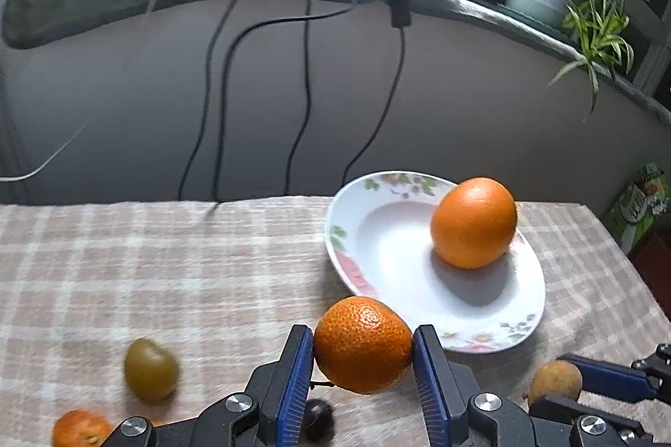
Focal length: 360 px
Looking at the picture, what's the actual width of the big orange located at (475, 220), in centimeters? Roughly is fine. Just about 6 cm.
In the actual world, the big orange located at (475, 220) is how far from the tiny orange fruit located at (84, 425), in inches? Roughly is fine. Just about 11 in.
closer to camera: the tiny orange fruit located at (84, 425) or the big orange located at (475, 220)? The tiny orange fruit.
